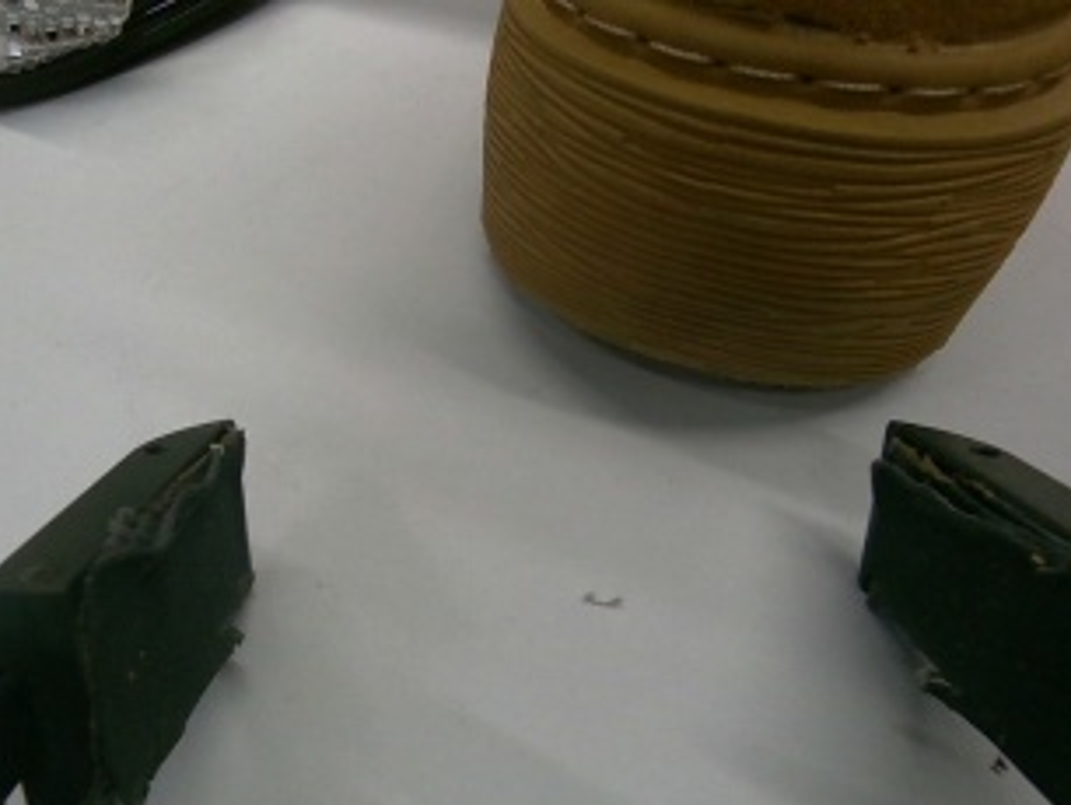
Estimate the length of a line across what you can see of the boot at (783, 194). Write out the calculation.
Actual size ≈ 7.5 cm
Edge pixels: (484, 194), (1044, 194)
Size in pixels = 1044 - 484 = 560 px
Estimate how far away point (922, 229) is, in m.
0.09
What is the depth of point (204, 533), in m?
0.08
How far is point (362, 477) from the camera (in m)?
0.11
